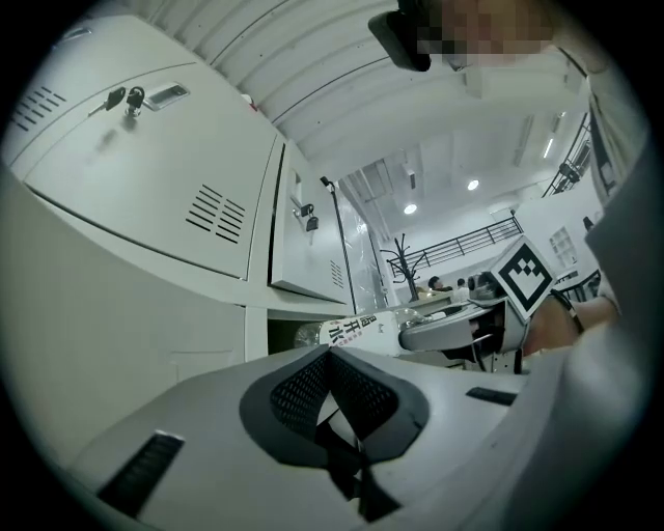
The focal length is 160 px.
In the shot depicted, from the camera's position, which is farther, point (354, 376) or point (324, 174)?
point (324, 174)

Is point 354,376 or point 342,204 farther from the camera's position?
point 342,204

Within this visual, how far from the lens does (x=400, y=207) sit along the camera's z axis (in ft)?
15.790

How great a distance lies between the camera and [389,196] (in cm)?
441.0

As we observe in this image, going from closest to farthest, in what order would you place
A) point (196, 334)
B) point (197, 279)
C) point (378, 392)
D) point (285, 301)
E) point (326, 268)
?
point (378, 392), point (196, 334), point (197, 279), point (285, 301), point (326, 268)

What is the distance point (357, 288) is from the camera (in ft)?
1.627

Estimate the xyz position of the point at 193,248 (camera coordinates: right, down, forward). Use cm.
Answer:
(-13.8, -1.7, 12.5)

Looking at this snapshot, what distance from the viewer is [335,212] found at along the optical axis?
56.5 cm

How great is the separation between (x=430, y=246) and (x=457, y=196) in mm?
2007

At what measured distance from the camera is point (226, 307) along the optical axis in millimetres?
131

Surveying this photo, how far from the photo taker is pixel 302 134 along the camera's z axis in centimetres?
114.4

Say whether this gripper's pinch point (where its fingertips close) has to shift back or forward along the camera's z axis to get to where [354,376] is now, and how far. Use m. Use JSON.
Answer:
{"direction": "back", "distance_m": 0.036}

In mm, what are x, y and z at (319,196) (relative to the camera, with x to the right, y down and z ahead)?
(-40, -205, 440)

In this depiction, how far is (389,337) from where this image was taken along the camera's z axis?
163mm

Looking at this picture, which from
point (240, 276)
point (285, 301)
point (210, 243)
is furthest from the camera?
point (285, 301)

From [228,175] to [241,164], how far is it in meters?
0.045

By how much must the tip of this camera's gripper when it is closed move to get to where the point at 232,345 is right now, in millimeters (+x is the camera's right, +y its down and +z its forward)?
(-103, 24, 16)

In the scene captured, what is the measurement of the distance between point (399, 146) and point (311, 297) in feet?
4.775

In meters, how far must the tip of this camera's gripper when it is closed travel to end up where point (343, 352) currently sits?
0.015

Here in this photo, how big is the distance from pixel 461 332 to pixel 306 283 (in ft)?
0.694

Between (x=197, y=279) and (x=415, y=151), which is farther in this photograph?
(x=415, y=151)

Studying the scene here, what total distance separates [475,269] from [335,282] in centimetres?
650.1

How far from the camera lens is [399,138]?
1.027 metres

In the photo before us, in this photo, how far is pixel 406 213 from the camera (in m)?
4.982

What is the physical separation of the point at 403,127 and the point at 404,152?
319.3cm

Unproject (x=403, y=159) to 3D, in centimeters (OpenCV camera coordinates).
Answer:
(184.8, -279.9, 343.9)

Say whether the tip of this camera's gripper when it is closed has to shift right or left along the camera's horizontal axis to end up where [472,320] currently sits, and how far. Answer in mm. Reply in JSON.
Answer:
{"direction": "right", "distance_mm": 132}
